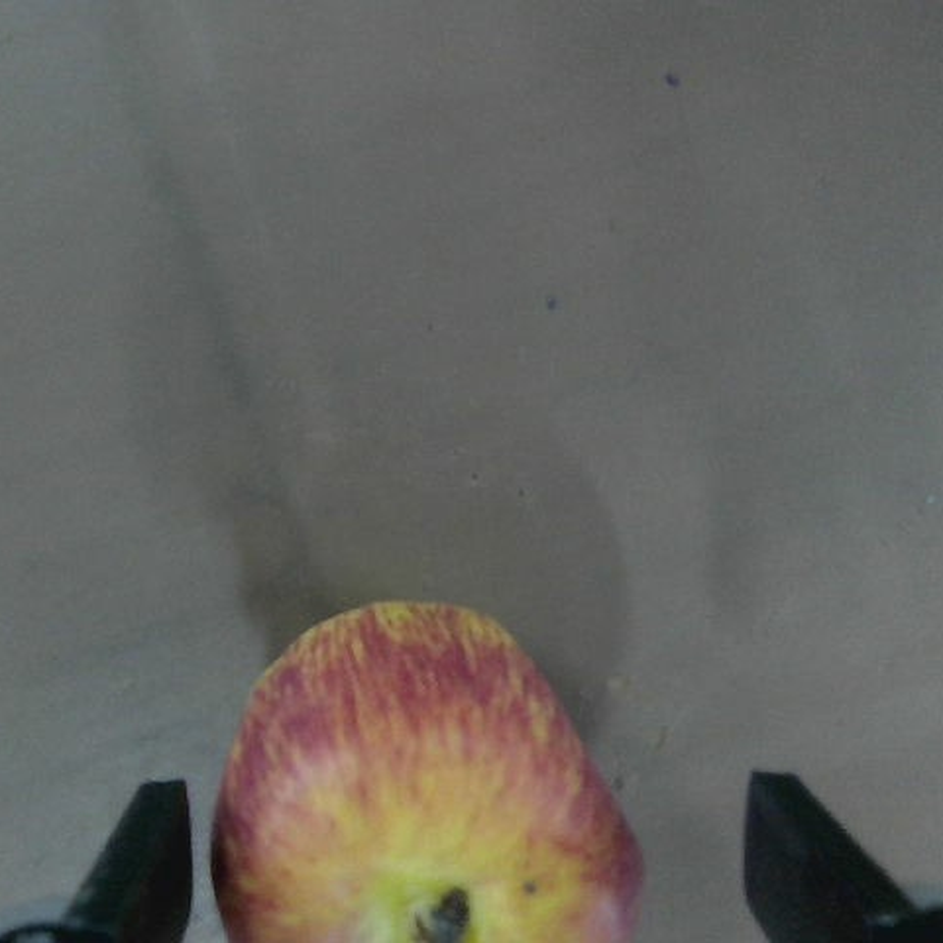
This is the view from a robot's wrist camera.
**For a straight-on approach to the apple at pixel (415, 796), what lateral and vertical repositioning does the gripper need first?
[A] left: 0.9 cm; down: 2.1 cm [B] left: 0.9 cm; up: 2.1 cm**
B

